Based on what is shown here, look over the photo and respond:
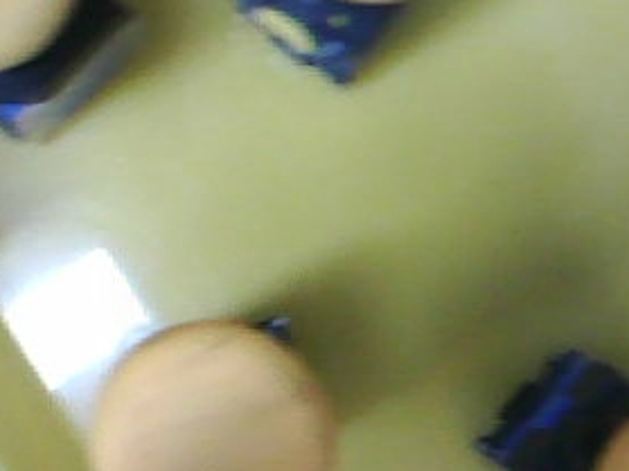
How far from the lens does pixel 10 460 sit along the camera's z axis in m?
0.226

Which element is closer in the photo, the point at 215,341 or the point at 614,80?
the point at 215,341

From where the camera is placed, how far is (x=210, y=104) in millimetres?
248

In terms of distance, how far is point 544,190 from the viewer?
25.3 centimetres

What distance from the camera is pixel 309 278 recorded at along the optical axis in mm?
248

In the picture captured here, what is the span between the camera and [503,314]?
251 mm

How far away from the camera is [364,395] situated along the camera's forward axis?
0.248m

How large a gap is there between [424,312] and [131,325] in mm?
66

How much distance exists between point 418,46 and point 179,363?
0.111 meters

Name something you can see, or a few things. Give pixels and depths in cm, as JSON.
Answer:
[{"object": "yellow tray", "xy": [616, 138], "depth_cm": 25.5}]

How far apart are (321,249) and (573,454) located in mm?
69

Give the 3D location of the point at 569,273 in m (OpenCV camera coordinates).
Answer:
(0.057, 0.009, 0.253)

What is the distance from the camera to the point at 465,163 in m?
0.252

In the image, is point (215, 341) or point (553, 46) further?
point (553, 46)

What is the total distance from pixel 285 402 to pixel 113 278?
0.082 m

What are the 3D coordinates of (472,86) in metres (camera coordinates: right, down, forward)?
(0.035, -0.033, 0.253)

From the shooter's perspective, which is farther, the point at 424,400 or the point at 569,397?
the point at 424,400

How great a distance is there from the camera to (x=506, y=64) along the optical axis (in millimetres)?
254
